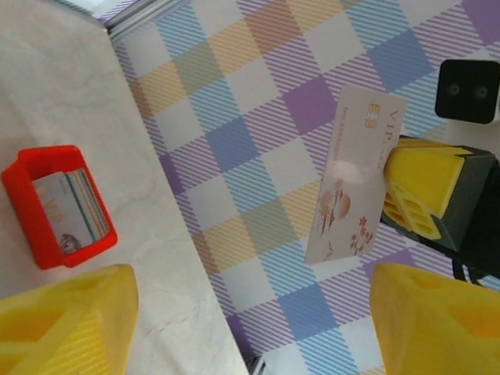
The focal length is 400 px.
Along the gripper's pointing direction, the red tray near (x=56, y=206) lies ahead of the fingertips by 0.283 metres.
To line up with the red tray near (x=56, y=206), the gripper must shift left.
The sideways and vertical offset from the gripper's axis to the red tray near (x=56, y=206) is 0.210 metres to the left and 0.184 metres down.
